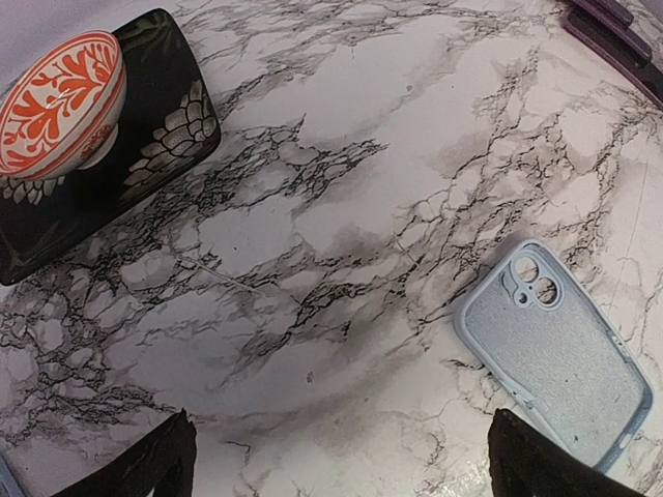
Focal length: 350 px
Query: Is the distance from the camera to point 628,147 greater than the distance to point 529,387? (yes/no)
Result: Yes.
